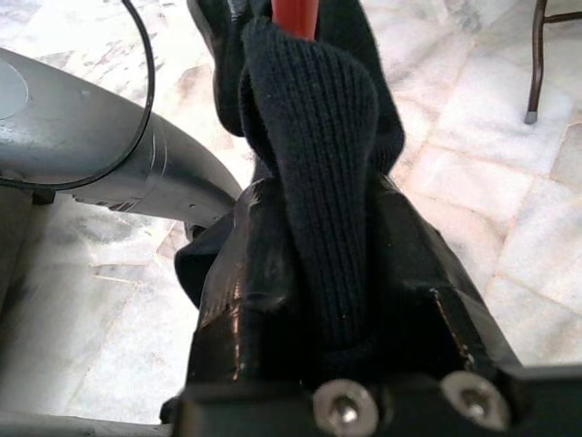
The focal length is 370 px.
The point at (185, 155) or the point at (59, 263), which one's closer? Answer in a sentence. Between the point at (59, 263) and the point at (185, 155), the one that comes first in depth is the point at (185, 155).
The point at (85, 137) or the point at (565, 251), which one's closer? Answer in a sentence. Between the point at (565, 251) and the point at (85, 137), the one that comes first in depth is the point at (85, 137).
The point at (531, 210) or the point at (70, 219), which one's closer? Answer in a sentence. Between the point at (70, 219) and the point at (531, 210), the one that comes first in depth is the point at (531, 210).
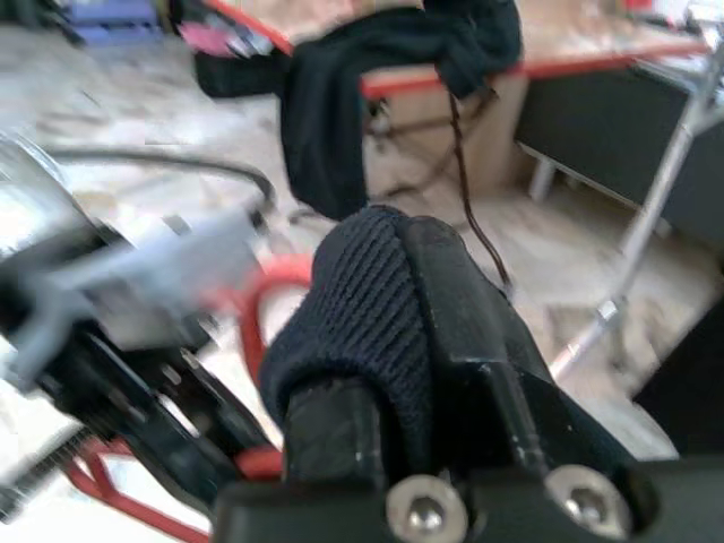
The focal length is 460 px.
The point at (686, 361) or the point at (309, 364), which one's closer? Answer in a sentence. Between the point at (309, 364) and the point at (686, 361), the one that comes first in depth is the point at (309, 364).
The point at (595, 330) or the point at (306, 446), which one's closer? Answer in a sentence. Between the point at (306, 446) and the point at (595, 330), the one that comes first in depth is the point at (306, 446).
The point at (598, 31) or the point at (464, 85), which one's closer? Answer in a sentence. Between the point at (464, 85) and the point at (598, 31), the one that comes first in depth is the point at (464, 85).
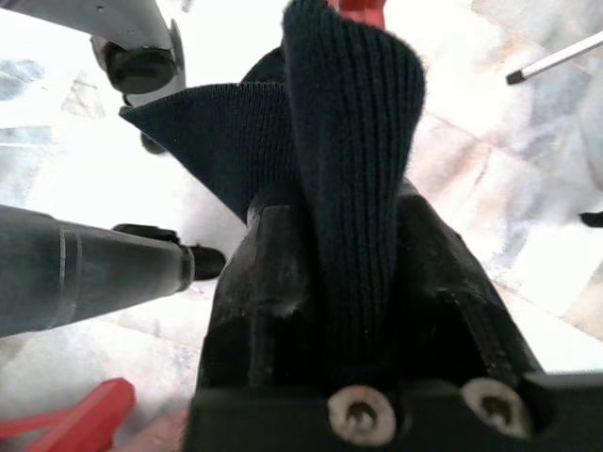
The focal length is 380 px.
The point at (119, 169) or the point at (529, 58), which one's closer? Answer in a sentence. Between the point at (529, 58) and the point at (119, 169), the one that comes first in depth is the point at (119, 169).
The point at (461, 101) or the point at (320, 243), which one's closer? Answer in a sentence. Between the point at (320, 243) and the point at (461, 101), the one that comes first in depth is the point at (320, 243).
